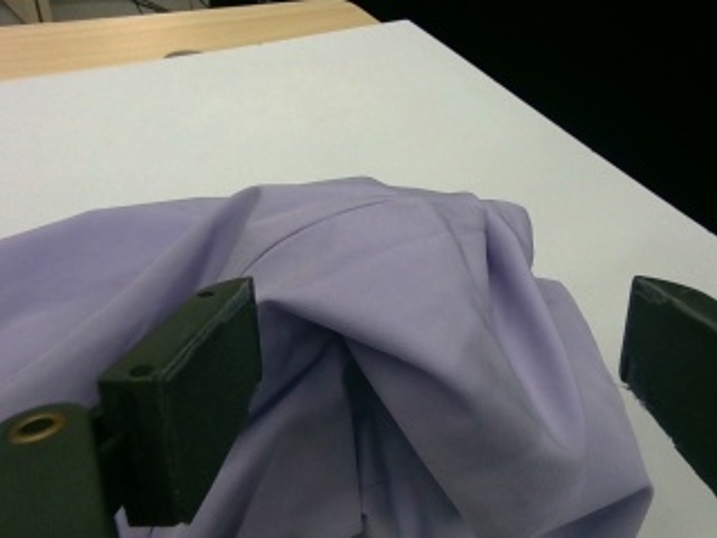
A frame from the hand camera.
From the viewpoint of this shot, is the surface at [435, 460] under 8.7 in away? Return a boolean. True
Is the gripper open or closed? The gripper is open.
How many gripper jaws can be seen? Two jaws
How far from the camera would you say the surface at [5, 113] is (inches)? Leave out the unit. 11.7
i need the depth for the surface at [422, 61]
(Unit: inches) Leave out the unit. 19.0
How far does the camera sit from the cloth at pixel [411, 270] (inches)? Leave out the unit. 4.6
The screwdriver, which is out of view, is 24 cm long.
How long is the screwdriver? The screwdriver is 24 cm long.
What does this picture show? A crumpled light purple cloth lies on a white surface between two dark gripper jaws.
